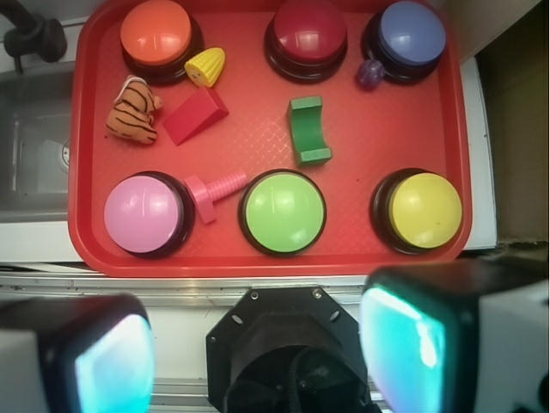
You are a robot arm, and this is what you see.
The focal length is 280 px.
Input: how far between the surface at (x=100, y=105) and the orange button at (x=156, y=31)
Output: 98 mm
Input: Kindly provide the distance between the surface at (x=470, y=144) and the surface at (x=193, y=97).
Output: 311 mm
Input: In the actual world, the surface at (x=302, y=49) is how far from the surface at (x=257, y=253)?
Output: 205 mm
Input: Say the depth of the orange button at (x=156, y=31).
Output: 262 mm
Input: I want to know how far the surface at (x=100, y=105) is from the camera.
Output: 294 mm
